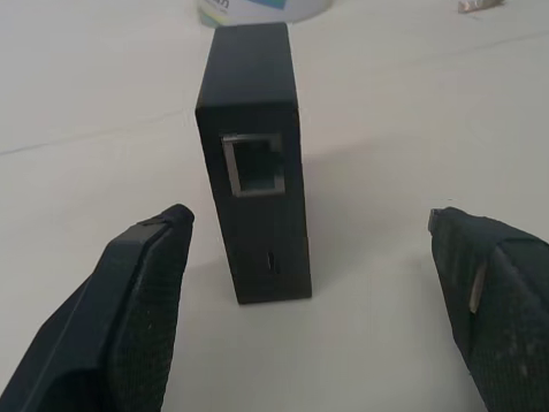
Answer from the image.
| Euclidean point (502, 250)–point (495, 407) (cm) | 2.5 |
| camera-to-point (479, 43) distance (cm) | 22.9 |
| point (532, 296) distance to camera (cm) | 6.6 |
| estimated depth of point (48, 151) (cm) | 19.9 |
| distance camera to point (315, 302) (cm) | 11.4 |
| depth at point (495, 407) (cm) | 7.4 |
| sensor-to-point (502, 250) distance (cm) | 7.4 |
